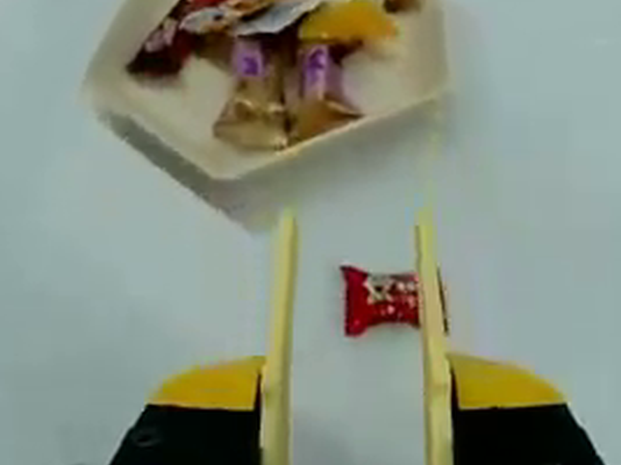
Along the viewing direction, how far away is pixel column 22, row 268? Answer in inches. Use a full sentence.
Measured from the camera, pixel column 22, row 268 is 8.9in away.
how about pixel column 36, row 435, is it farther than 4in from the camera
yes
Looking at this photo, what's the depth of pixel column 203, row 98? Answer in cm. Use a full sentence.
Relative to the camera, pixel column 203, row 98 sits at a depth of 25.8cm.
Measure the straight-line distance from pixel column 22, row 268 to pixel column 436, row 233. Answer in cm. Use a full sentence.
The distance of pixel column 22, row 268 from pixel column 436, row 233 is about 20.8cm.
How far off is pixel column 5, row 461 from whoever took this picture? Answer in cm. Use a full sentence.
The estimated depth of pixel column 5, row 461 from the camera is 18.2cm.
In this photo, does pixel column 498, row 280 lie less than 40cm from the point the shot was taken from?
yes
